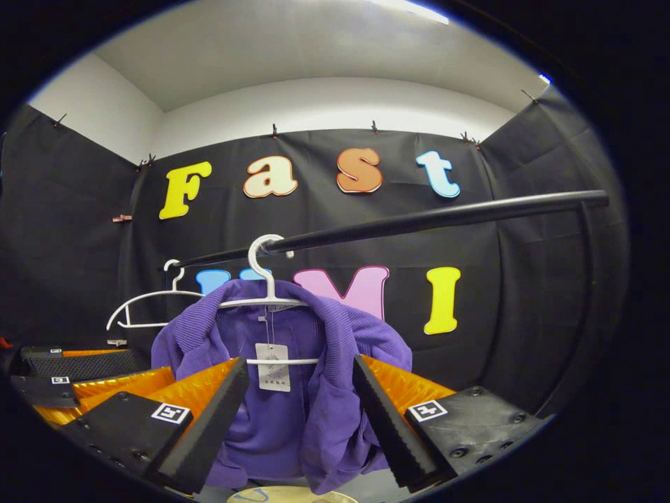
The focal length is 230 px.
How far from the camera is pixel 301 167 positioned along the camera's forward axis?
0.87 meters

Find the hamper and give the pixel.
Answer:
(296,495)

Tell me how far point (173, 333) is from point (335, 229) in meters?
0.24

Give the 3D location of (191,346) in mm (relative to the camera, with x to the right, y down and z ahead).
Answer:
(-160, 125, 196)

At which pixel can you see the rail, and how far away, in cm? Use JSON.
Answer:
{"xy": [443, 216], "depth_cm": 16.4}

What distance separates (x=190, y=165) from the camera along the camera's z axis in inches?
33.38

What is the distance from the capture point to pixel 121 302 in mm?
634

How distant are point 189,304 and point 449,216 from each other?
84.9 cm

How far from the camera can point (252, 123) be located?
1.35 m

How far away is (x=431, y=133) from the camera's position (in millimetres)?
1047

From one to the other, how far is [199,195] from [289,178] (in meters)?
0.40

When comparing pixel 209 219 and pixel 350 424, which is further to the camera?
pixel 209 219

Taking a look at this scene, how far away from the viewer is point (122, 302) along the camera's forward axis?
637 millimetres

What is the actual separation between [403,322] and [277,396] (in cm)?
55.2

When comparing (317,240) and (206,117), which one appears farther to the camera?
(206,117)

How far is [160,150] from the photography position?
1.26 meters

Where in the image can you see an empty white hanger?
[149, 307]

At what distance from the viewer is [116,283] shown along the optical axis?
25.02 inches

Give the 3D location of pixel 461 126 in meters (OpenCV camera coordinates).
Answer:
(1.212, -1.259, 1.480)

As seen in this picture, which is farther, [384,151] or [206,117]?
[206,117]
